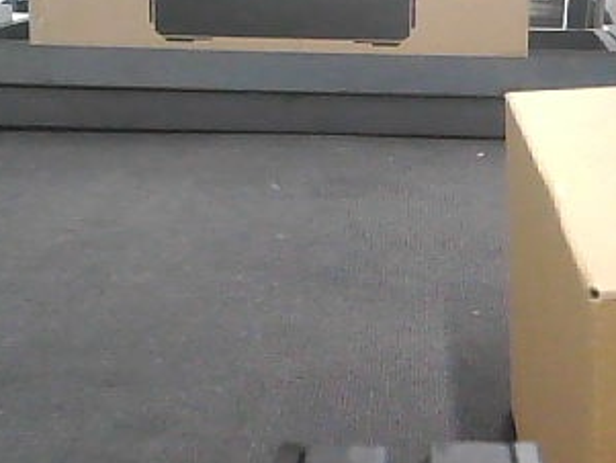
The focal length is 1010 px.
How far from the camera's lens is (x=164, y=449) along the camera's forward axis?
43.6 cm

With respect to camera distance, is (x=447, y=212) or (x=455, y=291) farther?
(x=447, y=212)

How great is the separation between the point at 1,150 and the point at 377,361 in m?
0.528

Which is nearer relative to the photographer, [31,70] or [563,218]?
[563,218]

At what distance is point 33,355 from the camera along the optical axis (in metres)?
0.527

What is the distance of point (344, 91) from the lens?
3.059 feet

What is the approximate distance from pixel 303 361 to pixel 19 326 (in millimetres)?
161

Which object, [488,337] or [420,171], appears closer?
[488,337]

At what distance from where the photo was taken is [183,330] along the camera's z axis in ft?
1.803

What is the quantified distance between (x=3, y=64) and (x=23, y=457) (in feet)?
1.968

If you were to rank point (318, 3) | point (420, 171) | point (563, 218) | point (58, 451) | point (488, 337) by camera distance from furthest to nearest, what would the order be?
1. point (318, 3)
2. point (420, 171)
3. point (488, 337)
4. point (58, 451)
5. point (563, 218)

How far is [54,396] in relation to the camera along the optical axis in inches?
19.07

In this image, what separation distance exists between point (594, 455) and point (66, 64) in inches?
31.88

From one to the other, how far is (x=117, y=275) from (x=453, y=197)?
267 millimetres

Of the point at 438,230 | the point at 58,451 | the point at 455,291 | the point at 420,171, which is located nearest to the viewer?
the point at 58,451

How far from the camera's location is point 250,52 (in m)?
0.932

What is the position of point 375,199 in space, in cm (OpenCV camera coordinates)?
(5.1, -2.4, 75.9)

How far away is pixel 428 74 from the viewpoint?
0.921 metres

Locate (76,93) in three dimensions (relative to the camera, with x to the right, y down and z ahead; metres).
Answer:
(-0.214, -0.129, 0.964)

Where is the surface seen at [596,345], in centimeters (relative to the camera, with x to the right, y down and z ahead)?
(6.1, 2.4, 21.1)

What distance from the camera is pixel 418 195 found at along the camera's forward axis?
0.769 m

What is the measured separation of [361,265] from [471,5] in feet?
1.294

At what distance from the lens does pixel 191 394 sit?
48.0 cm
